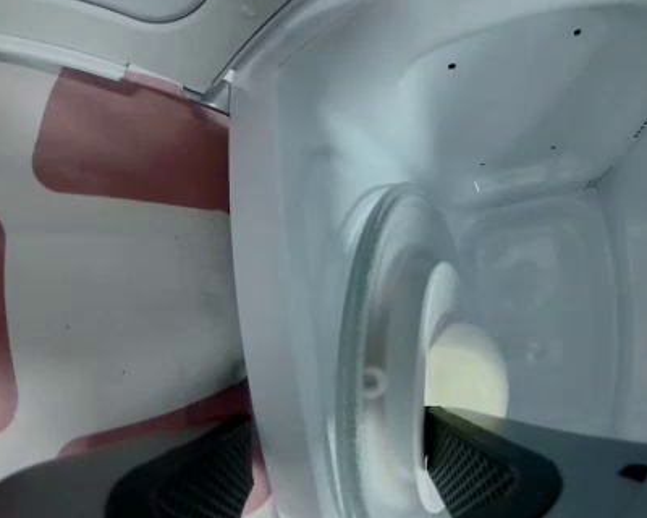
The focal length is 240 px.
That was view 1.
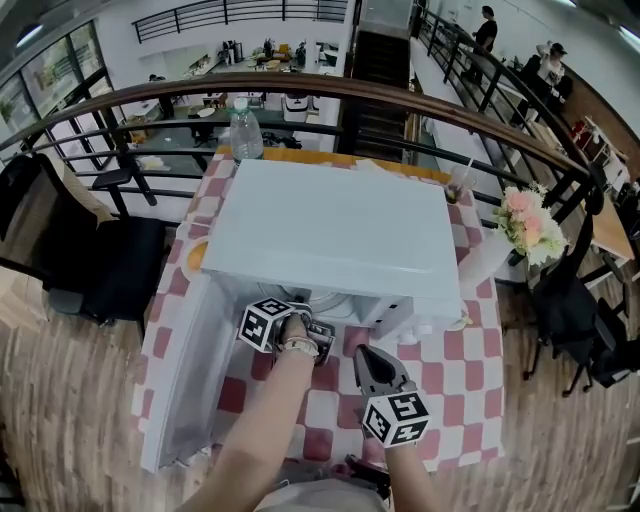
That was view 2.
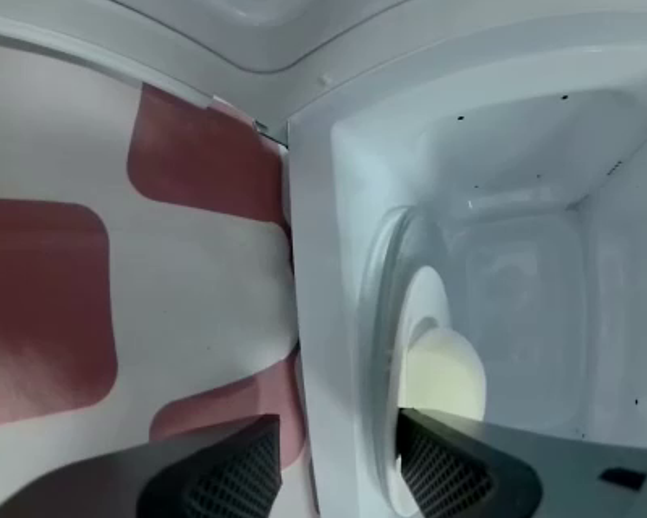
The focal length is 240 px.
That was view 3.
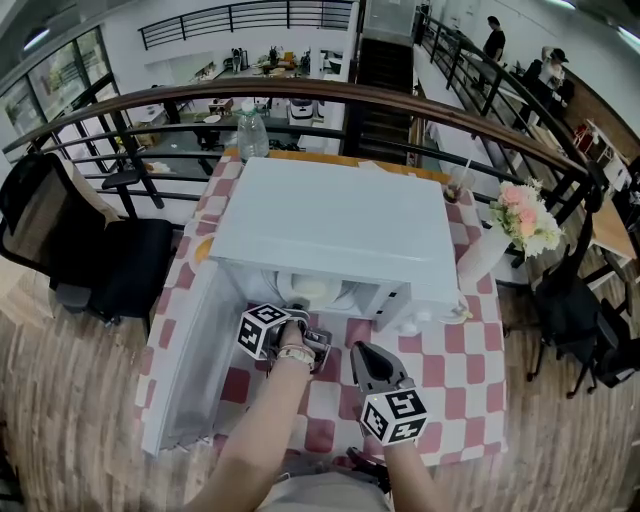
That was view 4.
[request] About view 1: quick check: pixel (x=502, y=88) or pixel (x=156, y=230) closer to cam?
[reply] pixel (x=156, y=230)
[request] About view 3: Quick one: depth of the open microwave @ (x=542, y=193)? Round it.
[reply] 21 centimetres
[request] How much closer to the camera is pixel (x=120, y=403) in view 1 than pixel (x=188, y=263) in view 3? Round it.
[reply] 4 centimetres
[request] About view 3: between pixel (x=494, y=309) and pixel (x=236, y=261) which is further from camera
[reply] pixel (x=494, y=309)
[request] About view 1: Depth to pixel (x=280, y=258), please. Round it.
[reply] 7 centimetres
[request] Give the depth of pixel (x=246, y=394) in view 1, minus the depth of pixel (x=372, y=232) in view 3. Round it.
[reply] -3 centimetres
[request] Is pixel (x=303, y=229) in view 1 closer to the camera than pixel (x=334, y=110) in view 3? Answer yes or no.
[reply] yes
